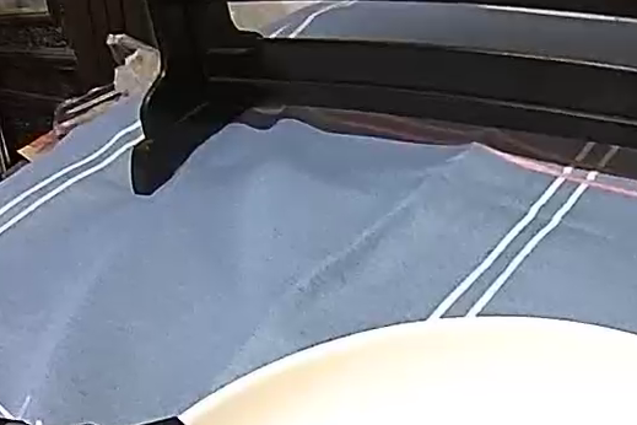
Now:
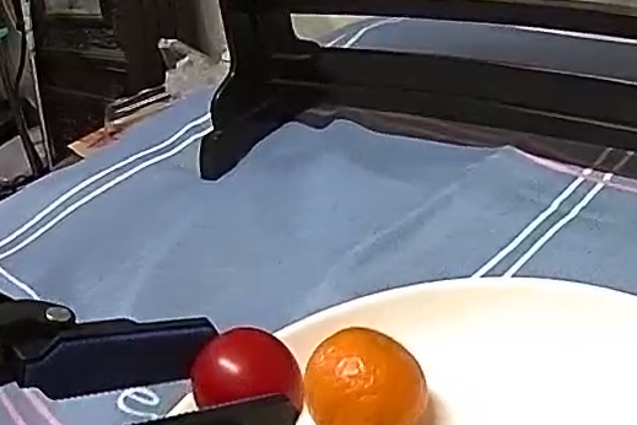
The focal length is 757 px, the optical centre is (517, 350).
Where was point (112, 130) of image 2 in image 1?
[58, 134]
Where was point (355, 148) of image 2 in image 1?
[302, 152]
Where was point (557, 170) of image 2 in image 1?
[533, 169]
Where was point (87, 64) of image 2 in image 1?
[37, 64]
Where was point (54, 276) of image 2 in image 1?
out of view
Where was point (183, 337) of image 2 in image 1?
moved
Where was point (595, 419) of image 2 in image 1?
out of view
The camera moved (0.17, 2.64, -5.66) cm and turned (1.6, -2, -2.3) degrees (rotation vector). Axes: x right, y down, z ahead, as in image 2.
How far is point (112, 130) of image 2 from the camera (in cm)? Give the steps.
Match in image 1: (58, 134)
Lens distortion: too large to triangulate
Estimated depth ≈ 117.0 cm
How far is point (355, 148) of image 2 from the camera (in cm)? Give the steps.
Match in image 1: (302, 152)
Lens distortion: too large to triangulate
Estimated depth ≈ 47.9 cm
